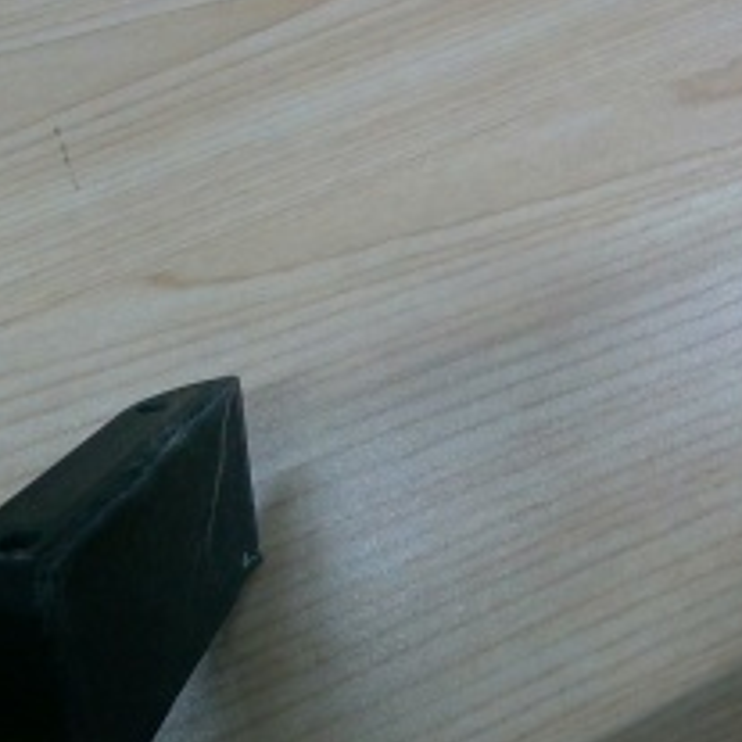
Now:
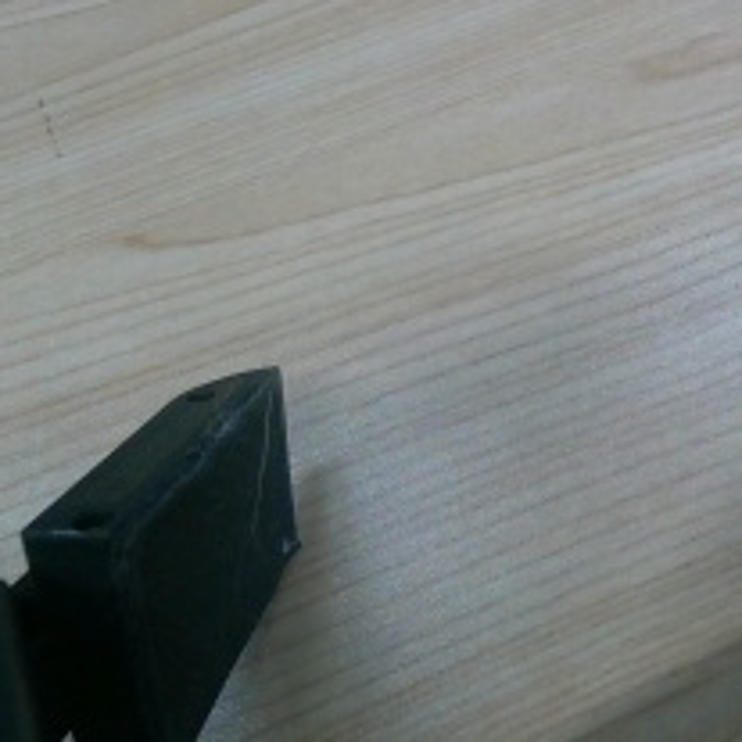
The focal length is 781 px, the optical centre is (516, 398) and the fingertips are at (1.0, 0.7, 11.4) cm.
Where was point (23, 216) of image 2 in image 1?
[42, 253]
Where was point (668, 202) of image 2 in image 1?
[718, 232]
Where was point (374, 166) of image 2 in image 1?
[408, 196]
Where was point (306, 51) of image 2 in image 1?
[333, 73]
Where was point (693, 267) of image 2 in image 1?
out of view
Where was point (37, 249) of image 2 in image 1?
[58, 288]
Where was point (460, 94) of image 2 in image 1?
[495, 119]
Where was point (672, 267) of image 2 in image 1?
[724, 301]
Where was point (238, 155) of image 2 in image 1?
[264, 186]
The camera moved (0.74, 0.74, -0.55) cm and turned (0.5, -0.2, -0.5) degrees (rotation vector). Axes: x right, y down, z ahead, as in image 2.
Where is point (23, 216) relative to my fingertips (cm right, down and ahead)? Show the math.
Match in image 1: (42, 253)
Lens distortion: small
Corrected for the turn = (42, 253) rotated by (-0.5, 0.2, 0.5) degrees = (48, 256)
Disparity in y = 256 - 216 = 40 px
Pixels from centre = 256 - 398 = -142 px
Depth = (focal length * move down - pixels from centre * move ahead) / disparity = (781 * 0.74 - (-142) * (-0.55)) / 40 = (577.94 - 78.1) / 40 = 499.84 / 40 = 12.5 cm
Right of the camera = (x - centre x) * depth / focal length = (23 - 516) * 12.5 / 781 = -7.9 cm
Down from the camera = (y - centre y) * depth / focal length = (216 - 398) * 12.5 / 781 = -2.9 cm
From the fingertips = (right, down, depth) - fingertips = (-7.9, -2.9, 12.5) - (1.0, 0.7, 11.4) = (-8.9, -3.6, 1.1) cm
Between the fingers? no
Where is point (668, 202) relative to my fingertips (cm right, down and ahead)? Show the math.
Match in image 1: (718, 232)
Lens distortion: small
Corrected for the turn = (718, 232) rotated by (-0.5, 0.2, 0.5) degrees = (722, 241)
Disparity in x = 722 - 668 = 54 px
Pixels from centre = 722 - 516 = 206 px
Depth = (focal length * move right - pixels from centre * move ahead) / disparity = (781 * 0.74 - 206 * (-0.55)) / 54 = (577.94 - (-113.3)) / 54 = 691.24 / 54 = 12.8 cm
Right of the camera = (x - centre x) * depth / focal length = (668 - 516) * 12.8 / 781 = 2.5 cm
Down from the camera = (y - centre y) * depth / focal length = (202 - 398) * 12.8 / 781 = -3.2 cm
From the fingertips = (right, down, depth) - fingertips = (2.5, -3.2, 12.8) - (1.0, 0.7, 11.4) = (1.5, -3.9, 1.4) cm
Between the fingers? no
